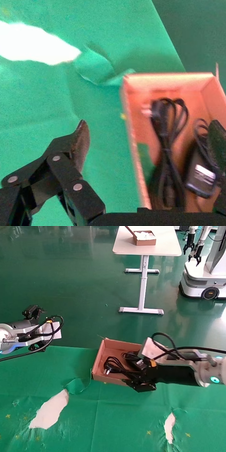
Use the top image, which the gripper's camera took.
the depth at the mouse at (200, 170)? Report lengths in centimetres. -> 32.3 cm
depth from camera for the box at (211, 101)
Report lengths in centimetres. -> 40.2 cm
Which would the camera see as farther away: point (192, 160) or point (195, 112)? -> point (195, 112)
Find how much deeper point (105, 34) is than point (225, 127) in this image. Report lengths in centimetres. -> 8.8 cm
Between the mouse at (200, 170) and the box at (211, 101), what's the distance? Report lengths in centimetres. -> 15.4 cm
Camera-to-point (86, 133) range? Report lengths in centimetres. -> 14.0 cm
